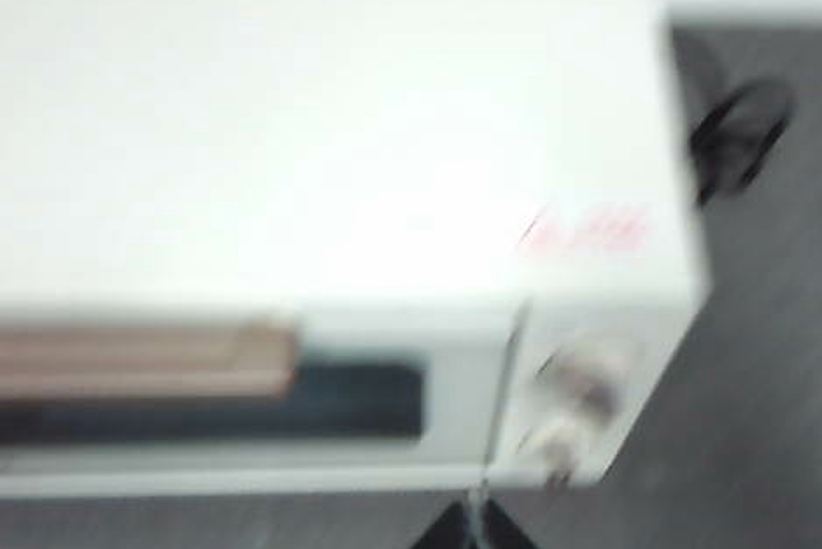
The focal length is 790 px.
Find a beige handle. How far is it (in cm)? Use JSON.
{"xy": [97, 358], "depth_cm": 26.6}
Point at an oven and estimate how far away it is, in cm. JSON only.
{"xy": [286, 144], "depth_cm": 29.5}
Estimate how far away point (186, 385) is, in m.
0.265
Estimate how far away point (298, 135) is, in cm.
29.8
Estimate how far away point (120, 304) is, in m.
0.262
